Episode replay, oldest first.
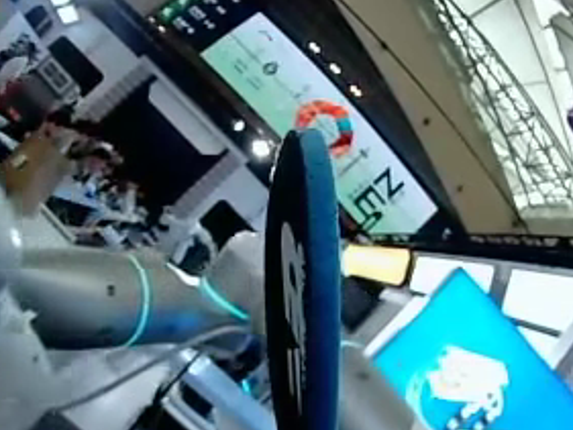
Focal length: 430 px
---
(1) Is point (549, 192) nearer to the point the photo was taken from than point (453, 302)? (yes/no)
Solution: no
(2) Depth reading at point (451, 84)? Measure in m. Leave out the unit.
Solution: 6.4
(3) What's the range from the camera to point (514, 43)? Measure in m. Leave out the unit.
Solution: 5.4
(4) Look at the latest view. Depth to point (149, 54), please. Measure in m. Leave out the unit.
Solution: 6.9
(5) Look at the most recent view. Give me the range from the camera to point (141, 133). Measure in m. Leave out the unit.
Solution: 6.7
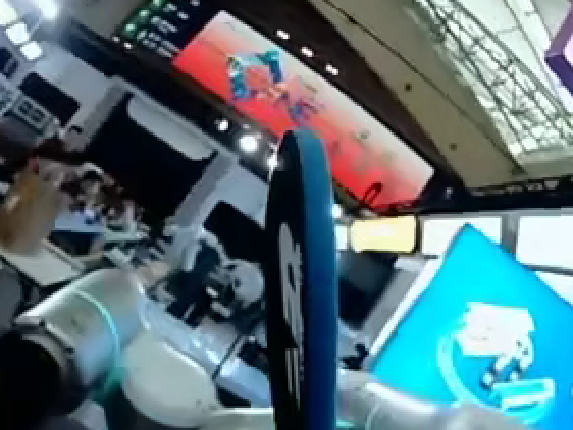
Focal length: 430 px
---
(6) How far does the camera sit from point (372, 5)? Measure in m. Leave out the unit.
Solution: 6.0
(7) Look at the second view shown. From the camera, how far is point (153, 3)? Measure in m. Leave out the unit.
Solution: 6.8
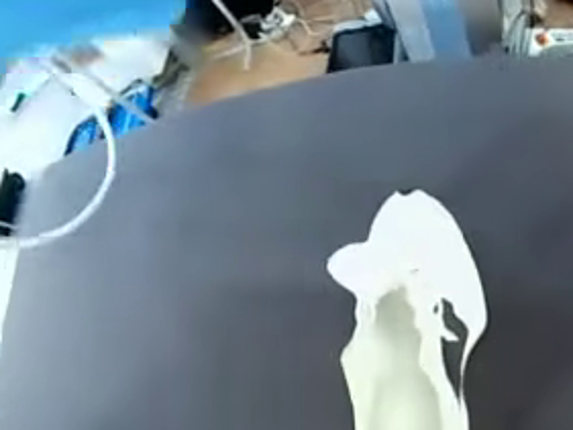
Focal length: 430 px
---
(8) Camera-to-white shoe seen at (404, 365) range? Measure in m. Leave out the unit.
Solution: 0.3
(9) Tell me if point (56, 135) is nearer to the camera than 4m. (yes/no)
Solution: yes
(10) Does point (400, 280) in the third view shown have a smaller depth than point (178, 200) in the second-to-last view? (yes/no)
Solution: yes
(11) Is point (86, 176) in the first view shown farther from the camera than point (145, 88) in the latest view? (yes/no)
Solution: yes
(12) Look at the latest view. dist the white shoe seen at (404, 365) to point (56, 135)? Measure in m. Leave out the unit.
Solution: 3.1
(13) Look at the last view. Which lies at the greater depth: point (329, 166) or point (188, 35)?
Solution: point (188, 35)
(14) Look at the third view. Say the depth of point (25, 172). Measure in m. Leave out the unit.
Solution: 2.9
